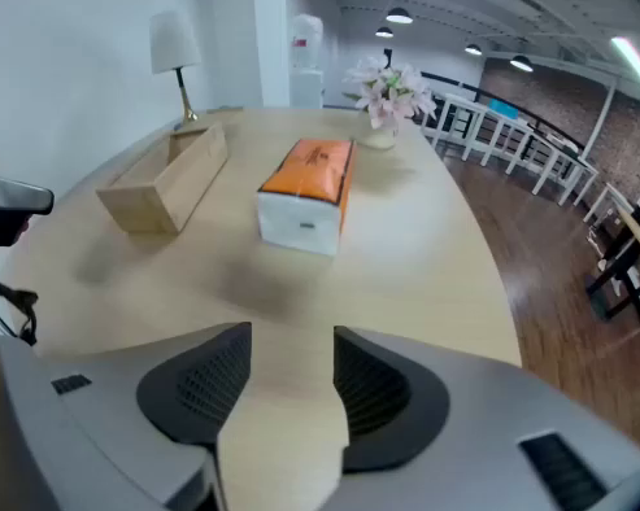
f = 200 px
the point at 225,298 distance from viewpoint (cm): 18
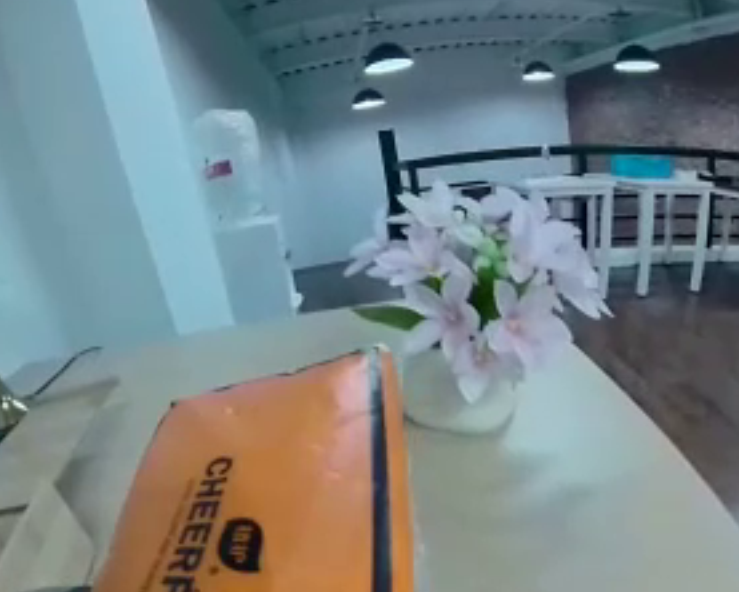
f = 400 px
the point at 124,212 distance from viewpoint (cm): 91
